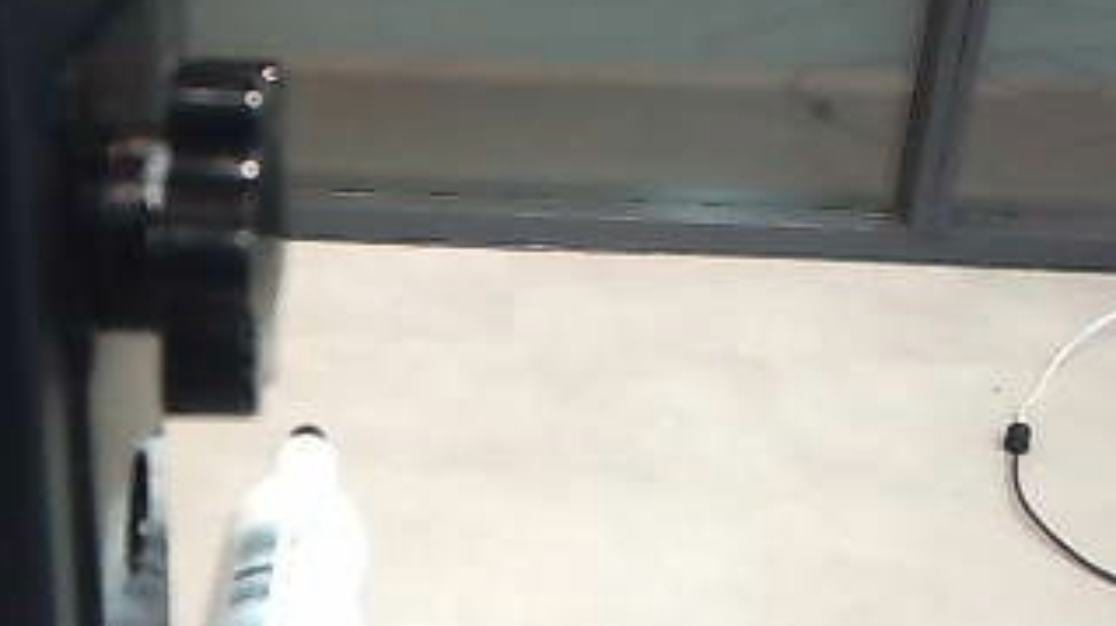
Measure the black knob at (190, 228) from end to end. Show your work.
Actual size ≈ 2.1 cm
Opposite edges: (190, 61), (190, 410)
Apparent size = 410 - 61 = 349 px
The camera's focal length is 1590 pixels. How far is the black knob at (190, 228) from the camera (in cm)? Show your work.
Distance = focal length × actual size / apparent size = 1590 × 2.1 / 349 = 9.6 cm
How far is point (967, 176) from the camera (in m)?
2.182
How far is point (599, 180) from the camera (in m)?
2.204
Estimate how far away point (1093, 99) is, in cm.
212.7
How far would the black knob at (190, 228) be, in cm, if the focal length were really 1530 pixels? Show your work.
Distance = focal length × actual size / apparent size = 1530 × 2.1 / 349 = 9.2 cm
